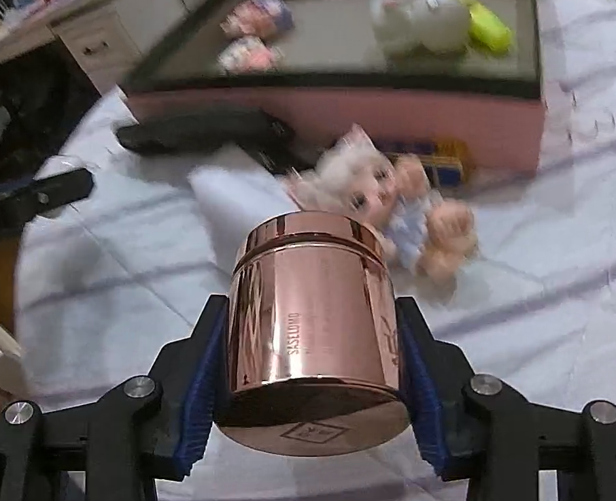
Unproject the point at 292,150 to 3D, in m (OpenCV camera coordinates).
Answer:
(-0.010, -0.059, 0.245)

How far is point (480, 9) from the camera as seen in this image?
10.01 inches

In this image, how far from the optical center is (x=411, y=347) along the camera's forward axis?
94 millimetres

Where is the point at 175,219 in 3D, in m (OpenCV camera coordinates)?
(-0.082, -0.018, 0.253)

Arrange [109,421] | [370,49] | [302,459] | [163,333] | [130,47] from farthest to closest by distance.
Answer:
[130,47], [370,49], [163,333], [302,459], [109,421]

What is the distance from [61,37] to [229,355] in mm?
1351

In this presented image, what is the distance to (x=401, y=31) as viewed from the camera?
0.821 feet

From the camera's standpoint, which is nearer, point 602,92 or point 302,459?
point 302,459

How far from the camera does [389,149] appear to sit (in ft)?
0.69

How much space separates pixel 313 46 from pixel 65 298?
0.27 meters

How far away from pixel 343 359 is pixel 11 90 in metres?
1.96

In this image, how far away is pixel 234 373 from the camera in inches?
3.50

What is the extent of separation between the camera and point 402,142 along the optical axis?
0.694ft

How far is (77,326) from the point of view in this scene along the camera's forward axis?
0.23 meters

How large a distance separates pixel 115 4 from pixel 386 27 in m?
0.97

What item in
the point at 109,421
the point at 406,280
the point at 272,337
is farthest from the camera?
the point at 406,280

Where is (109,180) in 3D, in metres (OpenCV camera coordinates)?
(-0.155, -0.051, 0.299)

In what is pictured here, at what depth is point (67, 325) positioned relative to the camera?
0.23m

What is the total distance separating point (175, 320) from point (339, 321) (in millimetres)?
144

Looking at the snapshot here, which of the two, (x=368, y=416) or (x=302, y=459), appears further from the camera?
(x=302, y=459)

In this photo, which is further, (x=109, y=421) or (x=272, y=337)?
(x=272, y=337)

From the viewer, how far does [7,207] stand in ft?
0.49

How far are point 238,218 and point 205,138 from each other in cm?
9.1
